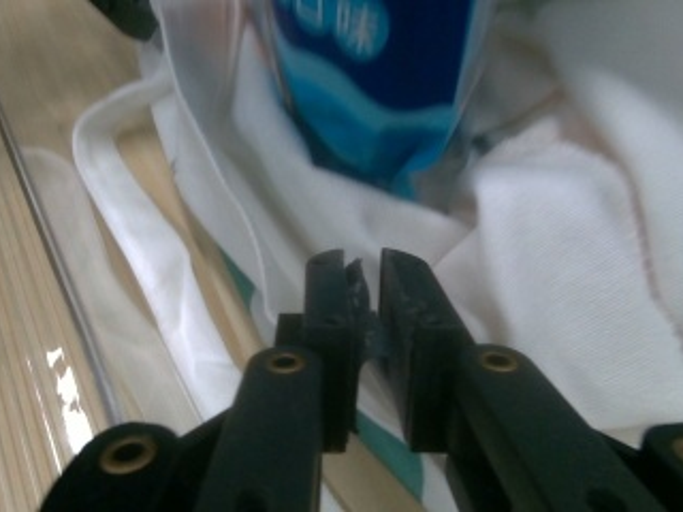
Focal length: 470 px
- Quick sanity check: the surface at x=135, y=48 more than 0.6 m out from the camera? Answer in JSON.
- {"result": false}
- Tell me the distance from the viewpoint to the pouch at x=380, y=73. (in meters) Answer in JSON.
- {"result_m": 0.088}
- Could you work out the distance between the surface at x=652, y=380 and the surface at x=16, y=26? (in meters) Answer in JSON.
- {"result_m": 0.427}
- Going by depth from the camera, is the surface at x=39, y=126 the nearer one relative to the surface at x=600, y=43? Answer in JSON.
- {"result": false}
